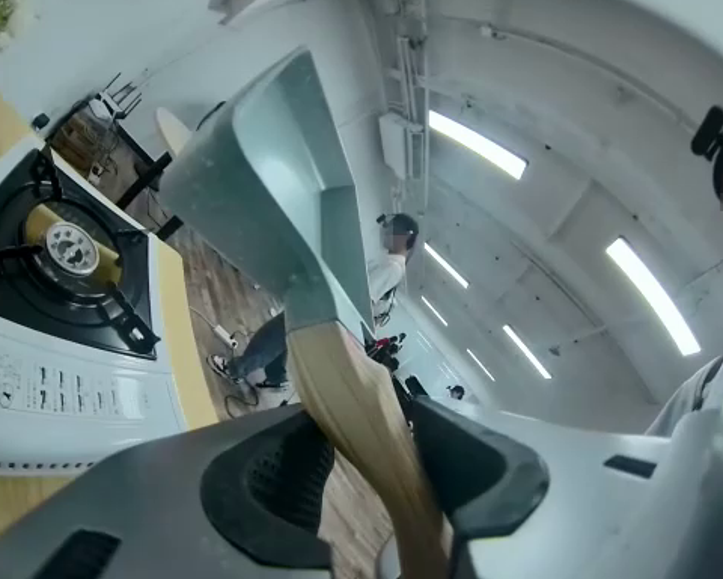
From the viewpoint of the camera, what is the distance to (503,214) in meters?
2.748

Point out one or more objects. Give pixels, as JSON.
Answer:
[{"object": "pan", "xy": [265, 187]}, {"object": "handle", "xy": [357, 436]}, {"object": "stove", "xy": [17, 300]}]

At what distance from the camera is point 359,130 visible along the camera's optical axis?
2.959 meters

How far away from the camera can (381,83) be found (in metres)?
2.496

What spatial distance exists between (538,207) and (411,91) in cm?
208.8

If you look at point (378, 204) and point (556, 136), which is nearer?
point (556, 136)

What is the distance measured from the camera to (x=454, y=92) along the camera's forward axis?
1.864 metres

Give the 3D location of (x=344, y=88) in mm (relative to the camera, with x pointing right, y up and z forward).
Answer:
(-237, 2591, 2364)

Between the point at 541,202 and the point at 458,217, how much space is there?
1.886 metres

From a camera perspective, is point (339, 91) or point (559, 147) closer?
point (559, 147)

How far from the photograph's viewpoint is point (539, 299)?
322.3 cm

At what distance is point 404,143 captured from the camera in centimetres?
280.0

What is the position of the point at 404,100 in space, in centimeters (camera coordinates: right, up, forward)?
(54.5, 247.4, 243.8)

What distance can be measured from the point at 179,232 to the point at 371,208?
10.936 feet

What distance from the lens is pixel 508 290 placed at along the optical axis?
389.8 centimetres

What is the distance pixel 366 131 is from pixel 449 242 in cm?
286.2

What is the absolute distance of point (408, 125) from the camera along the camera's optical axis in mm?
2581
